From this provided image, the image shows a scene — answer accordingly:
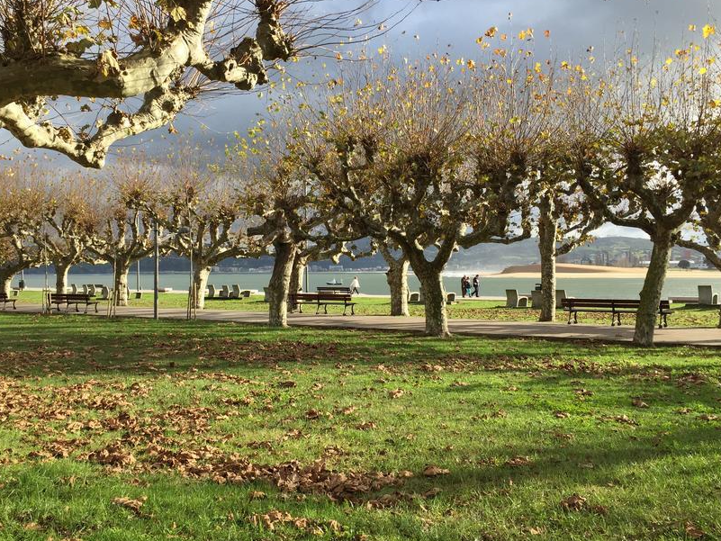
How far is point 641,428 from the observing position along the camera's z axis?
787 centimetres

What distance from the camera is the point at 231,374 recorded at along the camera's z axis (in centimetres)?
1186

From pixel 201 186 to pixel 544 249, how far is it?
18343mm

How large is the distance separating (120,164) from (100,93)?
30241 millimetres

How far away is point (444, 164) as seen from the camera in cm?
1855

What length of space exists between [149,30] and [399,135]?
40.7 ft

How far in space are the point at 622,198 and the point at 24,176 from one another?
33926 millimetres

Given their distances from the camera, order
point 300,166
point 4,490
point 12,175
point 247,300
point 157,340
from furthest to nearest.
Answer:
point 247,300 → point 12,175 → point 300,166 → point 157,340 → point 4,490

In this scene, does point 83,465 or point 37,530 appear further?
point 83,465

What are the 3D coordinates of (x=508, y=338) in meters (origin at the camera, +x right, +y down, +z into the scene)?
(4.40, 2.04, 18.49)

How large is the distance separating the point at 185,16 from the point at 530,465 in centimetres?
650

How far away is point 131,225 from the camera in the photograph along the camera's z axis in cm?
3762

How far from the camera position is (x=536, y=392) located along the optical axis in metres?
10.2

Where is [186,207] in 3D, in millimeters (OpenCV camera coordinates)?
(-9690, -3520, 33224)

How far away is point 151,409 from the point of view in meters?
8.72

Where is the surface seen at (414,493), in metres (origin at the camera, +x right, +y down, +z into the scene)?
(0.47, 1.96, 5.40)

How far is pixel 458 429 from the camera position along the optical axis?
301 inches

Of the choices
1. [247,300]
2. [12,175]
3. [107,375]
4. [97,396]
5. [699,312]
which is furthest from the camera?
[247,300]

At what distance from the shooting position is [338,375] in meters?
11.7

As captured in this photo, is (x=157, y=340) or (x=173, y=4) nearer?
(x=173, y=4)

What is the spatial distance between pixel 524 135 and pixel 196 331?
40.2 feet

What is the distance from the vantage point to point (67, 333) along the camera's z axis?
1934 centimetres

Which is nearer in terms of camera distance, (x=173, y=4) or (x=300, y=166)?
(x=173, y=4)
